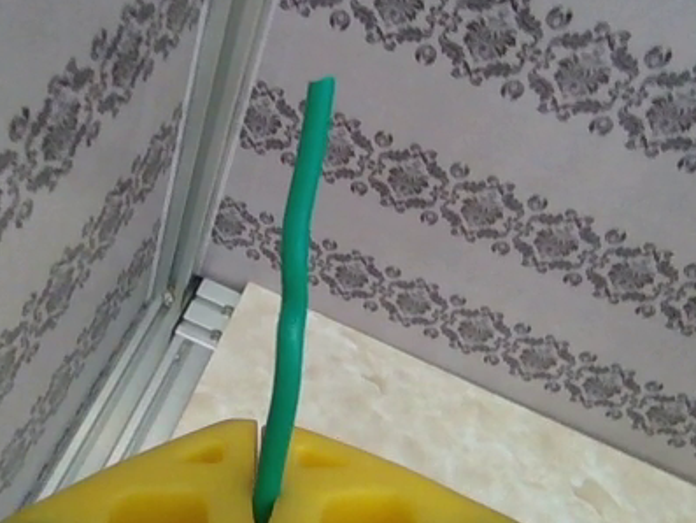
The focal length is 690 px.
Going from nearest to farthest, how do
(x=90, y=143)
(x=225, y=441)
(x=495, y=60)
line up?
(x=225, y=441)
(x=90, y=143)
(x=495, y=60)

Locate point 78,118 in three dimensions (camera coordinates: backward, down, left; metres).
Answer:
(-0.300, -0.065, 0.123)

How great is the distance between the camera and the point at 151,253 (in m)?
0.601

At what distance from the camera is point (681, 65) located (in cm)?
41.5

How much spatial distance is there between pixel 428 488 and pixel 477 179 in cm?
45.2

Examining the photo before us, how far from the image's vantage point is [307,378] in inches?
25.20

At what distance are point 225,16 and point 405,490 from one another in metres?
0.397

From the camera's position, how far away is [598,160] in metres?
0.476

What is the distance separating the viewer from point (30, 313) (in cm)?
35.7

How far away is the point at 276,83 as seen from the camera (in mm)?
490

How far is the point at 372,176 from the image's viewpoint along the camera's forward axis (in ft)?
1.758

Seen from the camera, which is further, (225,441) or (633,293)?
(633,293)

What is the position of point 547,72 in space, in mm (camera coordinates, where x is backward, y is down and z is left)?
(-437, -117, -123)

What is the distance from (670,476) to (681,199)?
1.115 feet

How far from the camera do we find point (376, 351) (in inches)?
26.76

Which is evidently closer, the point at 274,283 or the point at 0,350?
the point at 0,350

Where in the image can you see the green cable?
(302,236)

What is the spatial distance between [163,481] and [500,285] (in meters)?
0.535
